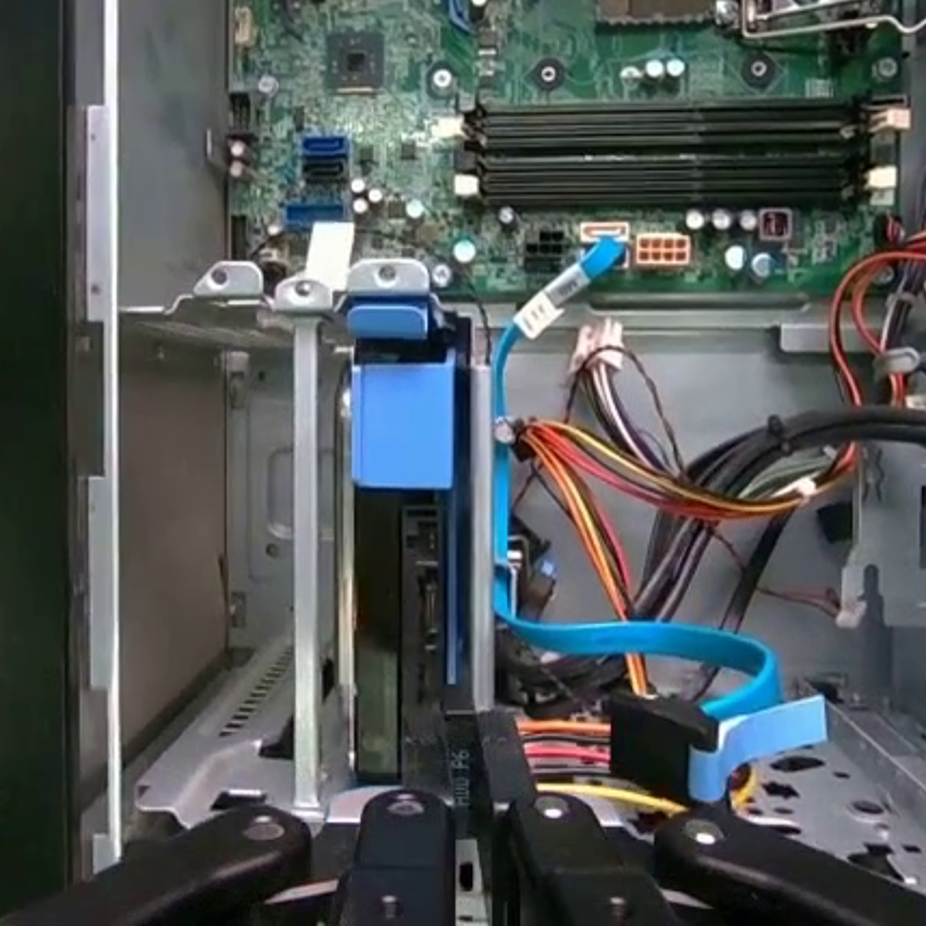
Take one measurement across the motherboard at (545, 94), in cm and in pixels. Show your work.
True span: about 24.3 cm
Opposite edges: (232, 94), (901, 94)
Apparent span = 901 - 232 = 669 px
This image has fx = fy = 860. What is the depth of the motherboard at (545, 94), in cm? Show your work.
Distance = focal length * true span / apparent span = 860 * 24.3 / 669 = 31.2 cm
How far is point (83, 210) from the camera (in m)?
0.176
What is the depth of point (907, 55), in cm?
31.3
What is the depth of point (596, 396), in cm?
30.8
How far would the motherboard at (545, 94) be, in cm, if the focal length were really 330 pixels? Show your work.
Distance = focal length * true span / apparent span = 330 * 24.3 / 669 = 12.0 cm
